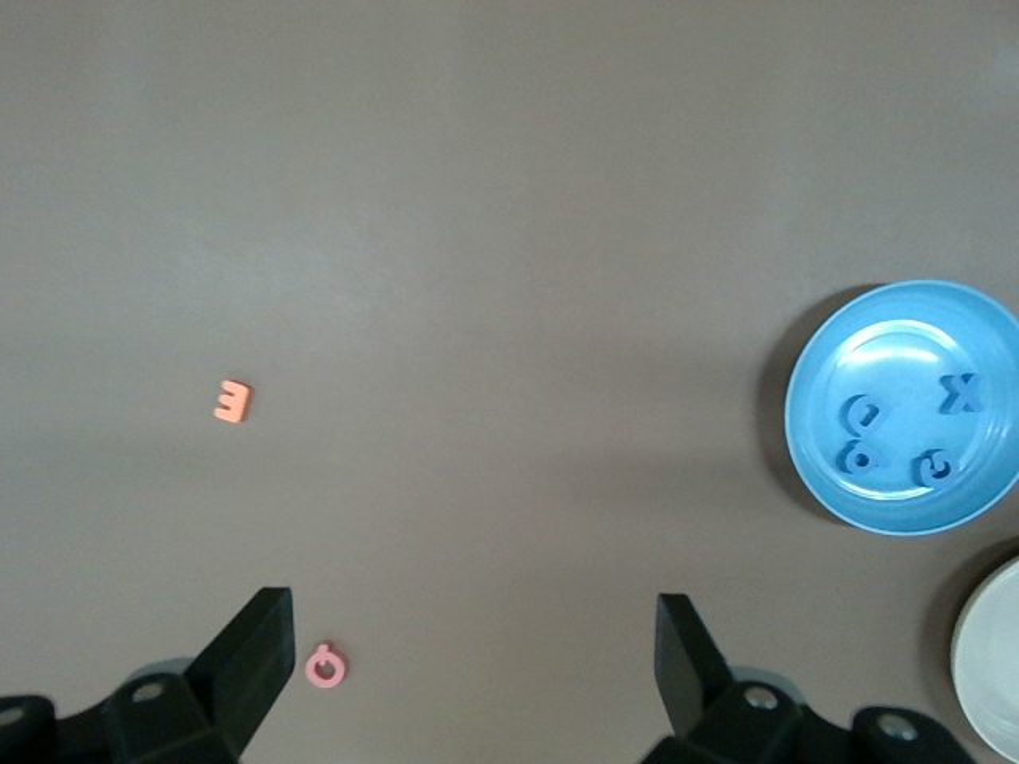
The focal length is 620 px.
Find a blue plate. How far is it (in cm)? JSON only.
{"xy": [903, 389], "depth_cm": 48.6}
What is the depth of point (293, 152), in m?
0.476
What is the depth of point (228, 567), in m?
0.515
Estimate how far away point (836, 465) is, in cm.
49.1
